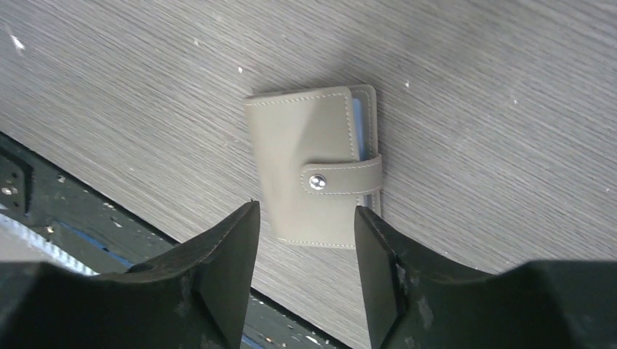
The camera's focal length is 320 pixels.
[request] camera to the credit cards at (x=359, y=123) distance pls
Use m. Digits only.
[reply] 0.171
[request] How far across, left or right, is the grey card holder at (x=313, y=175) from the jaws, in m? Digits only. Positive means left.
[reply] -0.005
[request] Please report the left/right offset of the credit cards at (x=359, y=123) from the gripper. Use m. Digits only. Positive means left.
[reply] -0.029
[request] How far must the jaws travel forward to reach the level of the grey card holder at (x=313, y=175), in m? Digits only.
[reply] 0.036
